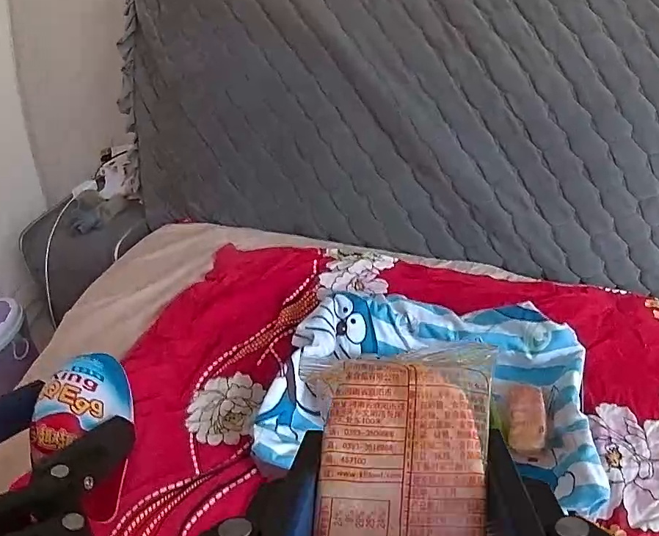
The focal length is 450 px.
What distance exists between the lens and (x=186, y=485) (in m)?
0.39

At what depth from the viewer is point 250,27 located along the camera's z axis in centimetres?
66.7

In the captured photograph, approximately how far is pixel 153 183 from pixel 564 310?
778mm

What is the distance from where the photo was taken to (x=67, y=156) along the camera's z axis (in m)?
1.32

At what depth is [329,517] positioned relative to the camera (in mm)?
93

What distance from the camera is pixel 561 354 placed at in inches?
17.12

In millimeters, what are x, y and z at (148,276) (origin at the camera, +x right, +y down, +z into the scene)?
(-299, 7, 700)

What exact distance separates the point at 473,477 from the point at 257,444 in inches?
12.31

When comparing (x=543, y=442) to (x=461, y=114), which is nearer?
(x=543, y=442)

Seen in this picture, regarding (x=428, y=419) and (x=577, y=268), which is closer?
(x=428, y=419)

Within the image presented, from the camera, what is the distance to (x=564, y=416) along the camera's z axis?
373 millimetres

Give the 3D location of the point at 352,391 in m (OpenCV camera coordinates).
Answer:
(0.006, 0.032, 0.114)

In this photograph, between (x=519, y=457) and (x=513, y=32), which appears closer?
(x=519, y=457)

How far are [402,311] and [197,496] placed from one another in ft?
1.01

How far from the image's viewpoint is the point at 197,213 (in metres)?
0.85

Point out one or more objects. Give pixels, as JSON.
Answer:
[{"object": "clear snack packet", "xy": [402, 518]}]

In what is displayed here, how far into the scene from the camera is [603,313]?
1.710 feet

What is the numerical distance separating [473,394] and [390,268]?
54.8 cm
